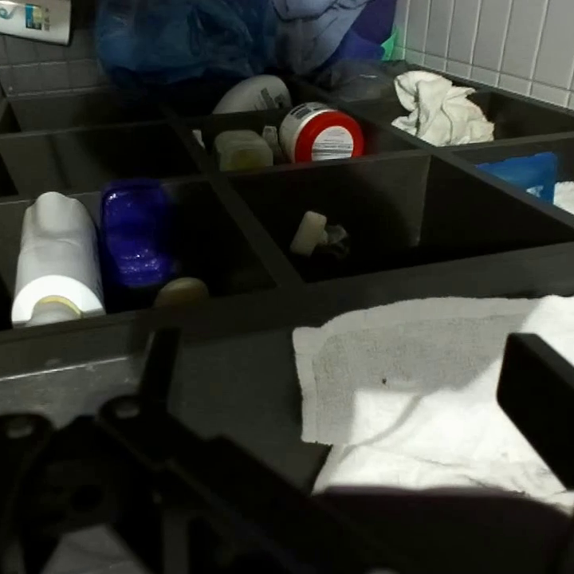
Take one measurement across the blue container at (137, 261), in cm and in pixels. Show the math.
Actual size ≈ 10.8 cm
Edges: (134, 179), (138, 287)
Apparent size = sqrt((138 - 134)^2 + (287 - 179)^2) = 108 px
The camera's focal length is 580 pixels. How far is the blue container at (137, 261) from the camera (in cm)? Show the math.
Distance = focal length * actual size / apparent size = 580 * 10.8 / 108 = 58.0 cm
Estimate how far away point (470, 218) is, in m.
0.596
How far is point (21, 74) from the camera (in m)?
1.075
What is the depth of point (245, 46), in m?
1.011
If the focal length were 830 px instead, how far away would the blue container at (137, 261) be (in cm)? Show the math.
Distance = focal length * actual size / apparent size = 830 * 10.8 / 108 = 83.0 cm
